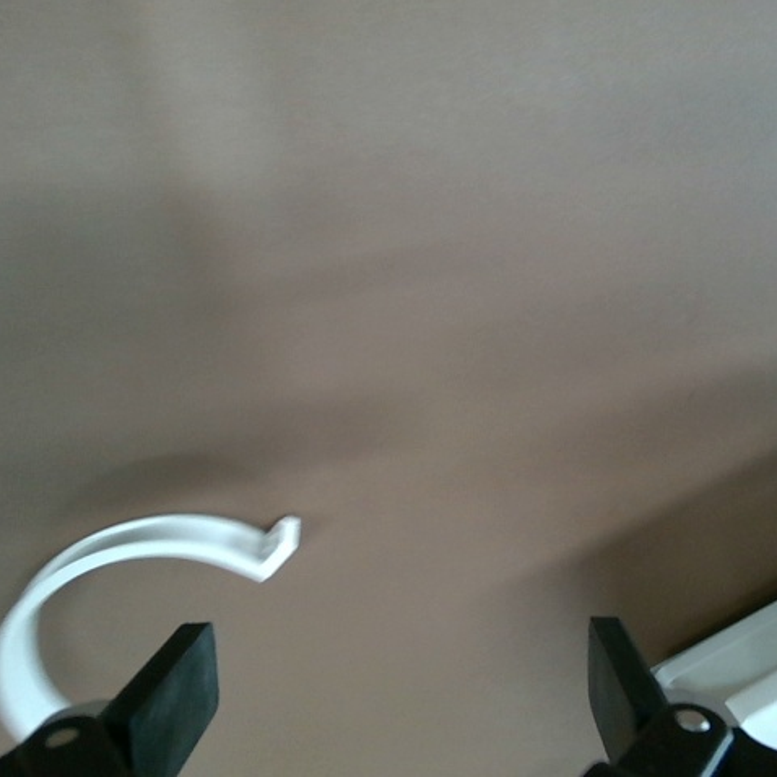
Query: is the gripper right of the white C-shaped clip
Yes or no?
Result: Yes
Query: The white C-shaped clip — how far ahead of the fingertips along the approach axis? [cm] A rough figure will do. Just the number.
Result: 16
